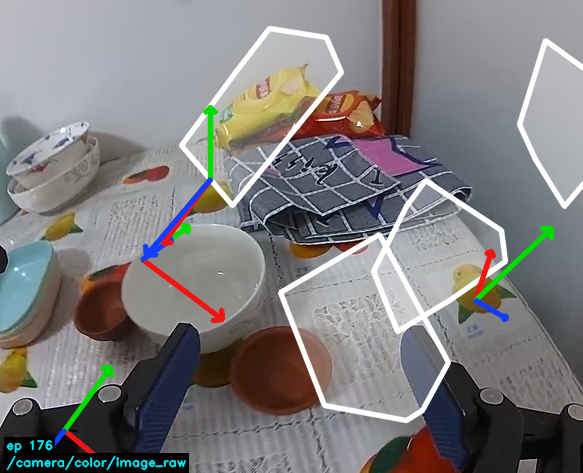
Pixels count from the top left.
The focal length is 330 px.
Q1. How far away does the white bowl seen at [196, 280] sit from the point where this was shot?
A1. Approximately 301mm.

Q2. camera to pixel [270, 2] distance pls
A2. Approximately 495mm.

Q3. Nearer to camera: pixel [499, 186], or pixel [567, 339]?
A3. Pixel [567, 339].

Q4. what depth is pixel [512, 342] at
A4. Approximately 227mm.

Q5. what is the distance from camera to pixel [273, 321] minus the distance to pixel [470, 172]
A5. Approximately -207mm.

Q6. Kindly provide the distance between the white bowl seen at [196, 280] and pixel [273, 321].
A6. Approximately 84mm.

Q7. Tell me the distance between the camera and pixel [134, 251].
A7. Approximately 366mm.

